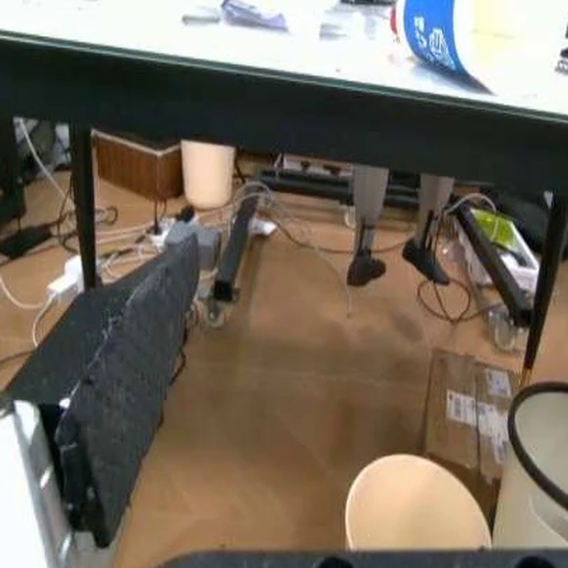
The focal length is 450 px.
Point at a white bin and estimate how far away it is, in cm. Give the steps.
Position in the image: (407, 502)
Edges: (347, 502), (474, 502)
Size in the image = 474 - 347 = 127 px
Real size ~ 21.1 cm
Depth = focal length * real size / size in the image = 450 * 21.1 / 127 = 74.8 cm
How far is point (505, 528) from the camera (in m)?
0.632
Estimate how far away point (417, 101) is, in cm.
29.6
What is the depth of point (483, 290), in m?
1.815
